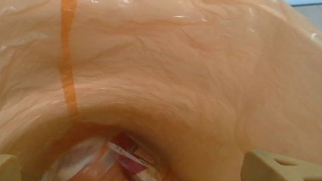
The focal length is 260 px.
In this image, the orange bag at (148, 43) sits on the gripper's right.
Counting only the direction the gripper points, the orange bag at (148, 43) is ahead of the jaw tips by one hundred nine millimetres.
